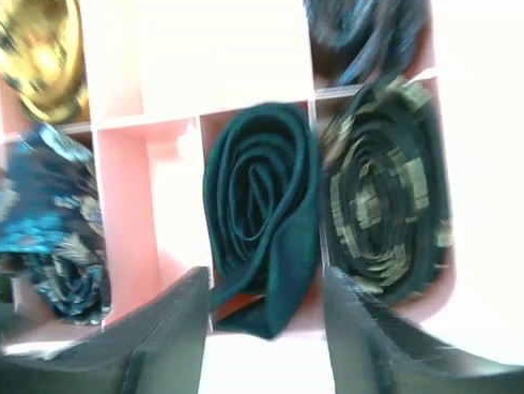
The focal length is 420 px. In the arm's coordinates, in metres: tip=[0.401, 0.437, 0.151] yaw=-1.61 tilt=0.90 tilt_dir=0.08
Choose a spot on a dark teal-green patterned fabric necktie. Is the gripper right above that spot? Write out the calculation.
Dark teal-green patterned fabric necktie: pixel (261, 184)
Going straight down, the gripper lands at: (280, 264)
Offset right in the image ≈ -0.014 m
Offset up in the image ≈ 0.040 m
Image right, in the arm's axes = (cos(yaw), sin(yaw)) = (cos(-1.61), sin(-1.61)) = (-0.039, -0.999)
Image up, in the arm's axes = (-sin(yaw), cos(yaw)) = (0.999, -0.039)
Move = offset right × image right + offset up × image up = -0.014 × (-0.039, -0.999) + 0.040 × (0.999, -0.039) = (0.041, 0.012) m
Goal = tip + move = (0.401, 0.437) + (0.041, 0.012) = (0.442, 0.449) m
Length of the move = √(0.041² + 0.012²) = 0.043 m
Lined up (within 0.02 m)? 0.043 ≥ 0.02, so no
